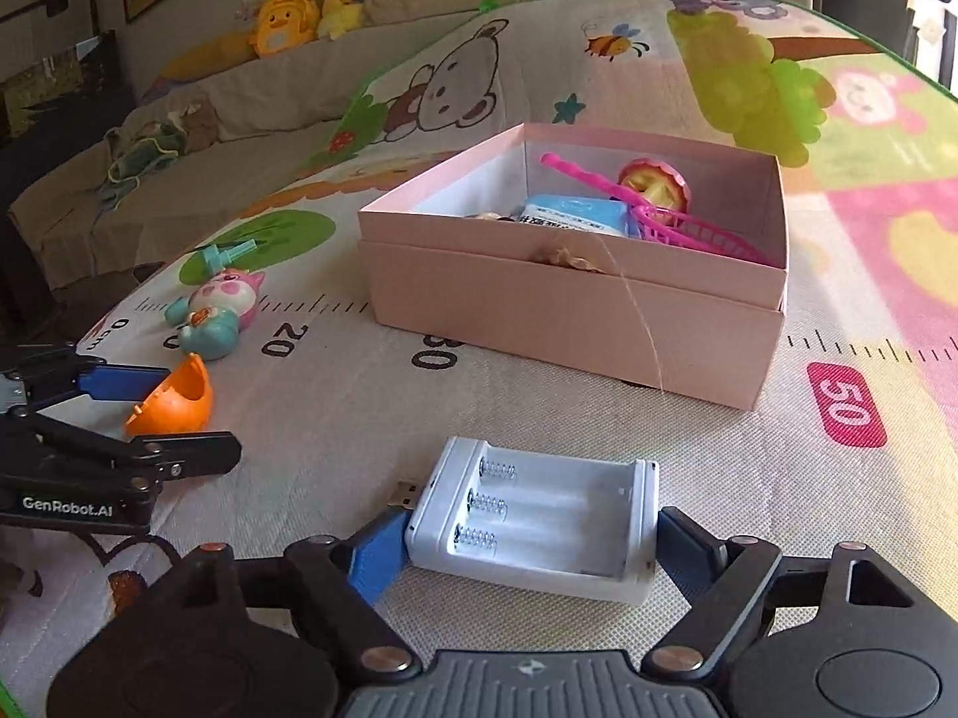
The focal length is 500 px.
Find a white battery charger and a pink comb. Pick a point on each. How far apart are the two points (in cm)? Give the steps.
White battery charger: at (538, 522), depth ≈ 13.8 cm
Pink comb: at (670, 213), depth ≈ 27.6 cm
Difference in the image plane ≈ 16.7 cm
Depth difference = 27.6 - 13.8 = 13.8 cm
Total distance = √(difference in the image plane² + depth difference²) = √(16.7² + 13.8²) = 21.7 cm
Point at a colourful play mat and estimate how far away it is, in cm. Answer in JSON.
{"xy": [888, 267], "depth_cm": 27.9}
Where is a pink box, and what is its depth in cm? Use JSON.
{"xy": [578, 294], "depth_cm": 20.0}
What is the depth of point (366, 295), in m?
0.293
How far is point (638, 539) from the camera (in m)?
0.125
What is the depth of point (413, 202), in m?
0.255
